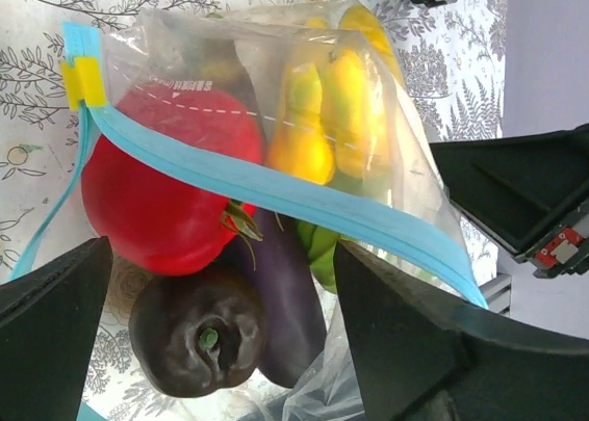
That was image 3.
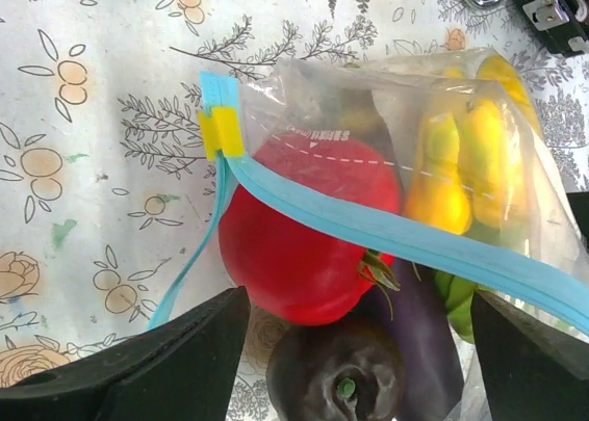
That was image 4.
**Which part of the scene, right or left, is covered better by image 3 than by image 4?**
right

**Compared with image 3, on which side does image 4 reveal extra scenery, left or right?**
left

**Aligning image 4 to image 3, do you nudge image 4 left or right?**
left

